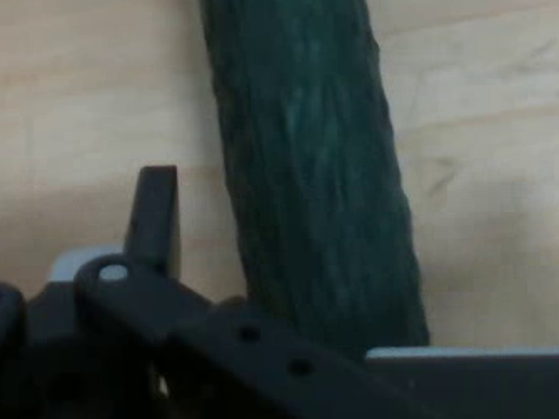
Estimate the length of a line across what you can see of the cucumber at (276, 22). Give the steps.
True size: about 3.4 cm
Opposite edges: (206, 36), (366, 5)
Size in pixels = sqrt((366 - 206)^2 + (36 - 5)^2) = 163 px
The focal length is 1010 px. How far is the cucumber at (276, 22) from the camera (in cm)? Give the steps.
Depth = focal length * true size / size in pixels = 1010 * 3.4 / 163 = 21.1 cm
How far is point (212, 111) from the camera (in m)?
0.24
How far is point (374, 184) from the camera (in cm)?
19.9
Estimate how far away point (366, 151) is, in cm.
19.9
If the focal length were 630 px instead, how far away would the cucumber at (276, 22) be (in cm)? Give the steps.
Depth = focal length * true size / size in pixels = 630 * 3.4 / 163 = 13.1 cm
